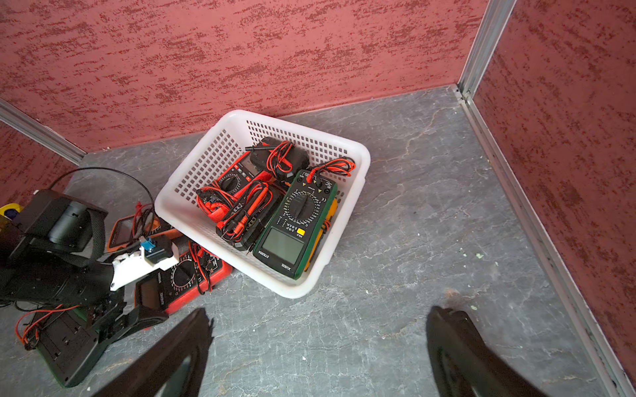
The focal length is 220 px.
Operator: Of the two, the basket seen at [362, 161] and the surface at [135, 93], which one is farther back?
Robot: The surface at [135, 93].
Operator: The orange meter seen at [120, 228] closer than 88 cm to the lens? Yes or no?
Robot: Yes.
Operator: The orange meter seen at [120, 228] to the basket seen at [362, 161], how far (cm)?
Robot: Around 53.4 cm.
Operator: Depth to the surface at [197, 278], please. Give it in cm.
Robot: Around 41.1 cm.
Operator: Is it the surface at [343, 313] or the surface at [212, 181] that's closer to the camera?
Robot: The surface at [343, 313].
